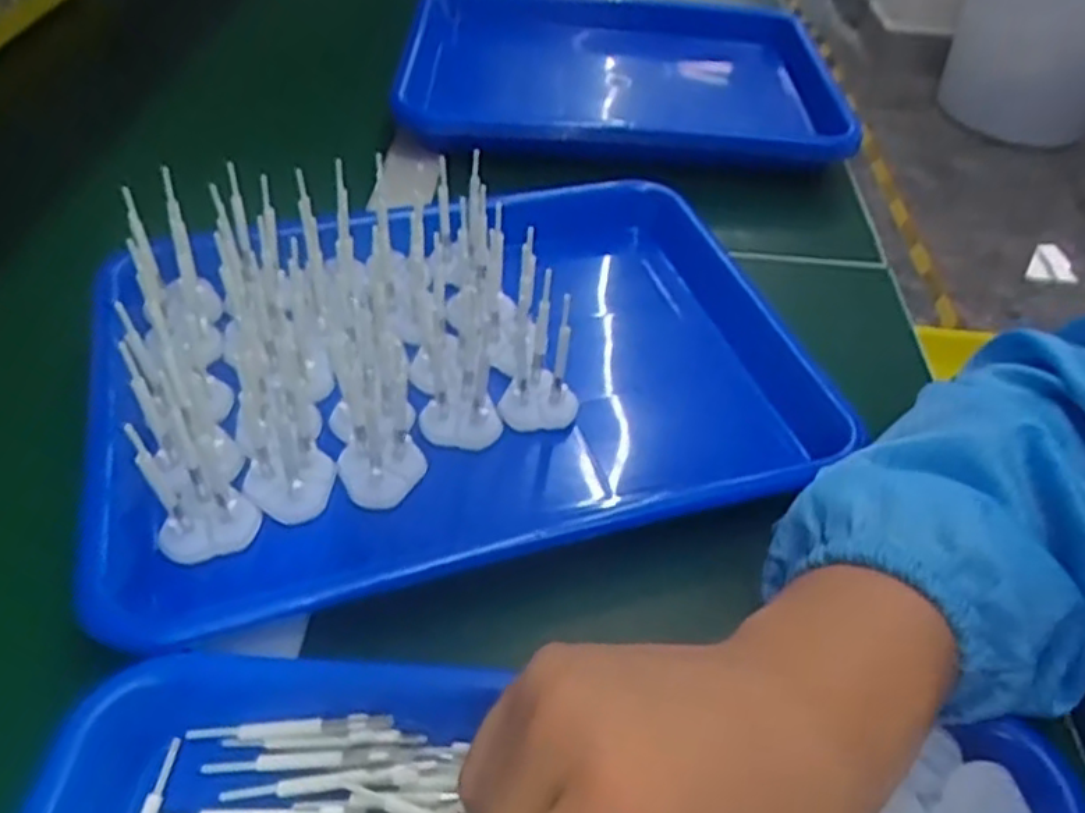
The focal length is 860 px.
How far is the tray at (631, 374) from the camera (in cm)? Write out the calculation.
Endpoints: (76, 606), (850, 408)
Actual size ≈ 40.0 cm
Size in pixels = sqrt((850 - 76)^2 + (606 - 408)^2) = 799 px
Depth = focal length * actual size / size in pixels = 860 * 40.0 / 799 = 43.1 cm
